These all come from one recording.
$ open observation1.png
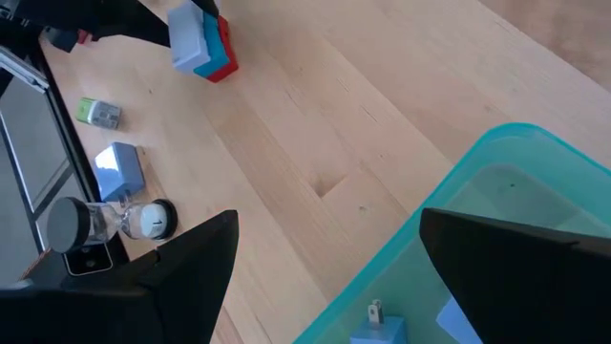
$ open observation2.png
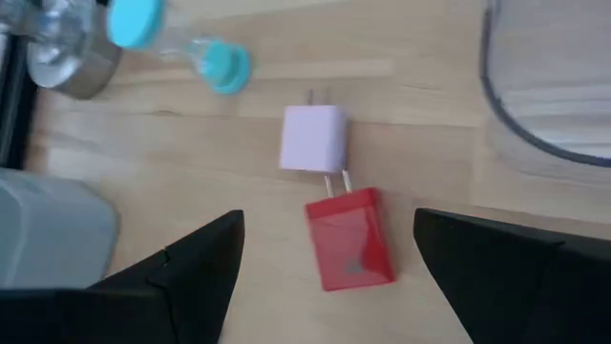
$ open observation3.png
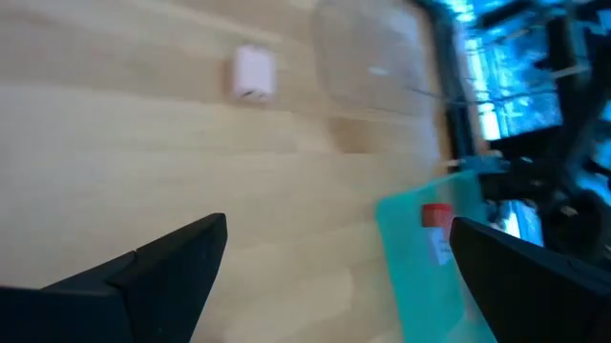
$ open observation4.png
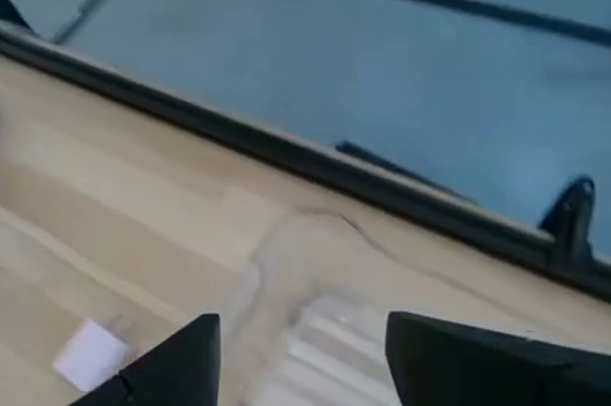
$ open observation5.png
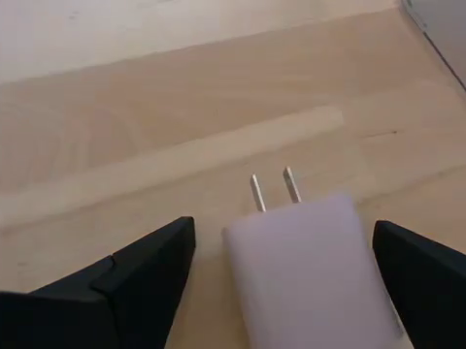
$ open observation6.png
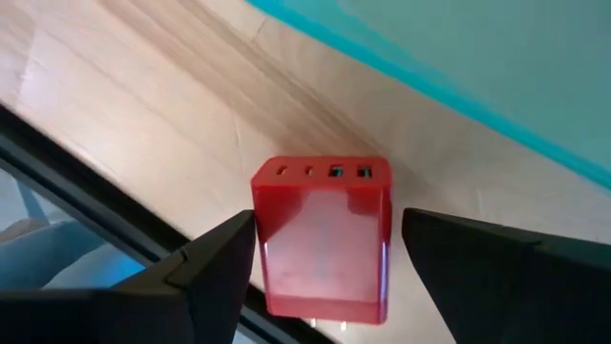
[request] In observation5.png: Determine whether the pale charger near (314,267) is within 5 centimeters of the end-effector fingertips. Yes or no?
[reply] Yes
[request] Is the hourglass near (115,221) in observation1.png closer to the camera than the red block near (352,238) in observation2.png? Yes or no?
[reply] No
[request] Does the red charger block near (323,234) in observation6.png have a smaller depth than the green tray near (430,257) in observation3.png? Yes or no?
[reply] Yes
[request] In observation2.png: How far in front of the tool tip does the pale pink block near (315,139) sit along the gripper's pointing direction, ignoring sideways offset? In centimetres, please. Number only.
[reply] 9.8
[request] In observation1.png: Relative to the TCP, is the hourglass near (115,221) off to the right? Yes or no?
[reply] No
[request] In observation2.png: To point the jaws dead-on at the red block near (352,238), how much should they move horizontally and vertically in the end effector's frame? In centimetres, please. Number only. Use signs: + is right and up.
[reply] [1.8, -4.4]
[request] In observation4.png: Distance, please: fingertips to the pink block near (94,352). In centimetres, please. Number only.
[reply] 27.8
